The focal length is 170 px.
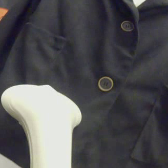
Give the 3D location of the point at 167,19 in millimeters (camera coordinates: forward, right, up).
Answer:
(298, 181, 166)

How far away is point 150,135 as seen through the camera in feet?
0.894

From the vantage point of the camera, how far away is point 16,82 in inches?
10.62

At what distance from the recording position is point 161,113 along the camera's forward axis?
27.6cm

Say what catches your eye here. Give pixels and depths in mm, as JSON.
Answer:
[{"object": "steamer", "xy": [49, 148], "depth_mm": 110}, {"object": "shirt", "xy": [91, 85], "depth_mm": 274}]

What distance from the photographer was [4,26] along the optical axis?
0.914ft

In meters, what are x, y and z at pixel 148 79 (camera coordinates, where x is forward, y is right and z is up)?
(0.279, 0.112, 0.014)

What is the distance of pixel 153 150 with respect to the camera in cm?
27.1

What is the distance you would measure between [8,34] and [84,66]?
0.155 m

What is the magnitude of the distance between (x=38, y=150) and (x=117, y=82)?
0.196 m

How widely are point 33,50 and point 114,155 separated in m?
0.249

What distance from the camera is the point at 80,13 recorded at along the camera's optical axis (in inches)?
11.30

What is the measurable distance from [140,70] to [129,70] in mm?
21

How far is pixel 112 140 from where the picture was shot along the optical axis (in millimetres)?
270

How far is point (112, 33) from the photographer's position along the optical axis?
28.7cm
